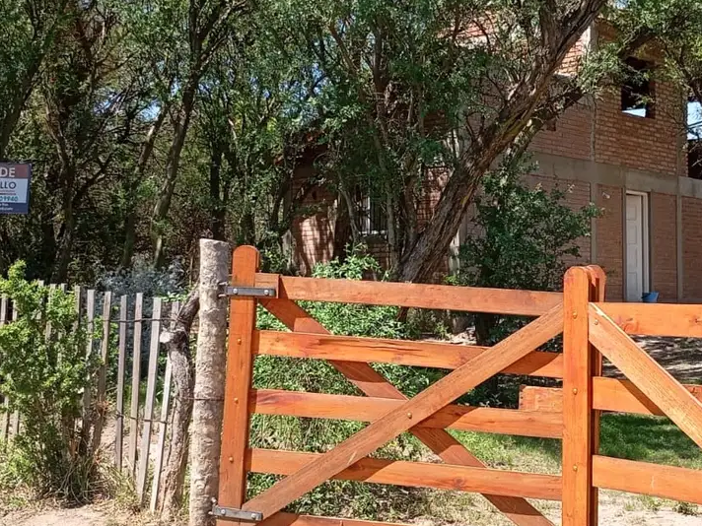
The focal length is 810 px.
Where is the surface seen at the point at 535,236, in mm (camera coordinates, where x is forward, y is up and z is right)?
(10484, 340, 2387)

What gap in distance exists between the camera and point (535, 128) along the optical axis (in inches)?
485

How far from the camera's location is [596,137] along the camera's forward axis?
1776 cm

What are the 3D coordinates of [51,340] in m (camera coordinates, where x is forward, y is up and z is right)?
(5.67, -0.53, -2.08)

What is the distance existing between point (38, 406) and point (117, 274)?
9971 millimetres

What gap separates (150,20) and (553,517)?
10748mm

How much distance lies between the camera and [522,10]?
34.0ft

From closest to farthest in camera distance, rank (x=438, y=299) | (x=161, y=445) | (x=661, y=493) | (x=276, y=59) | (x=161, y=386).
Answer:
(x=661, y=493) → (x=438, y=299) → (x=161, y=445) → (x=161, y=386) → (x=276, y=59)

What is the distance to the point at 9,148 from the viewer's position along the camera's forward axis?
16126mm

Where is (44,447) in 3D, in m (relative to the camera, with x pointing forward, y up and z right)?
(5.58, -1.25, -2.08)

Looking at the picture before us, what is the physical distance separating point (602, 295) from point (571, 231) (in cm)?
700

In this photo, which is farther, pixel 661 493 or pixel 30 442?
pixel 30 442

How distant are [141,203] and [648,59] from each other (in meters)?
11.2

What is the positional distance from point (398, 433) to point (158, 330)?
2002mm

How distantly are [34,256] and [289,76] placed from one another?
796 centimetres

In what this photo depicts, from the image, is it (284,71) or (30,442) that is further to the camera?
(284,71)

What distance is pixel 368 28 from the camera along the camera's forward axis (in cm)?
1035

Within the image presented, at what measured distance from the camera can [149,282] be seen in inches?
543

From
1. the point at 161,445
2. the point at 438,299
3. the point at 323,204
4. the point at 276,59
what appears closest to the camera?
the point at 438,299

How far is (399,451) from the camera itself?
5.95 metres

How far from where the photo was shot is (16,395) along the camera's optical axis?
540cm

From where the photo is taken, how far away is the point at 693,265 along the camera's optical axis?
2025cm

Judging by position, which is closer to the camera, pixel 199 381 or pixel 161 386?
pixel 199 381
